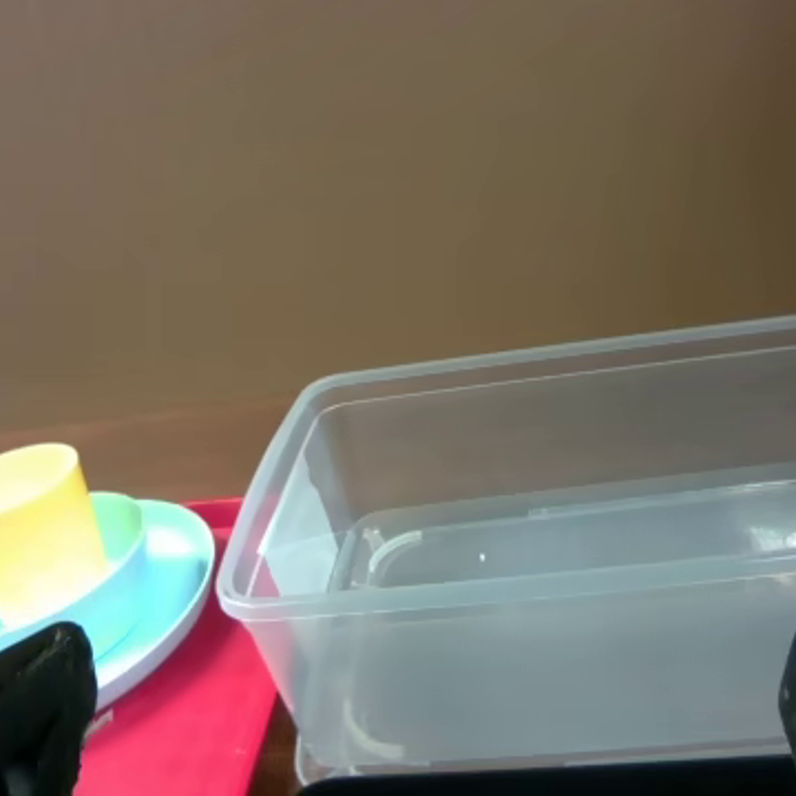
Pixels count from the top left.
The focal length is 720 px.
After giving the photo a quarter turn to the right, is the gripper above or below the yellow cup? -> Below
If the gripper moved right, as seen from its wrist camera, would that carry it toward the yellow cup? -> No
